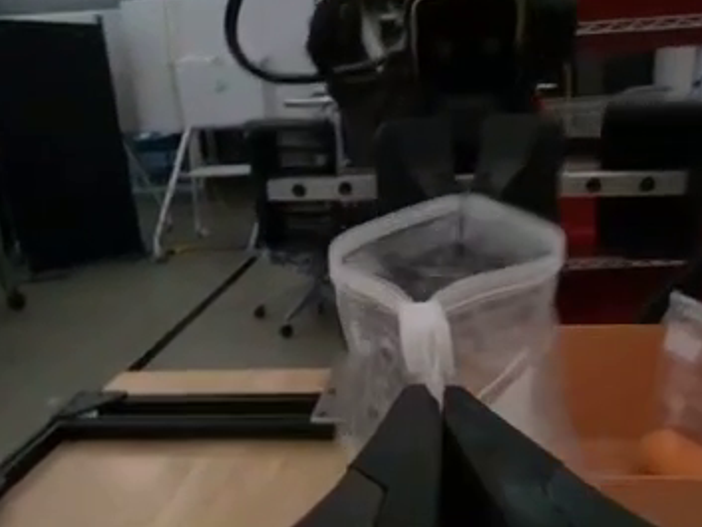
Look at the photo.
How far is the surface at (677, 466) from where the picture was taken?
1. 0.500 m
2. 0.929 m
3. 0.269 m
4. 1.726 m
1
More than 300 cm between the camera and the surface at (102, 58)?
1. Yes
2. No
1
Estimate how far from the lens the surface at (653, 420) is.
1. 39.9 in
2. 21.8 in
2
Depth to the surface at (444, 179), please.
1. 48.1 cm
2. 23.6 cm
2
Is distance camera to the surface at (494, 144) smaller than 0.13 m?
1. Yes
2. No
2
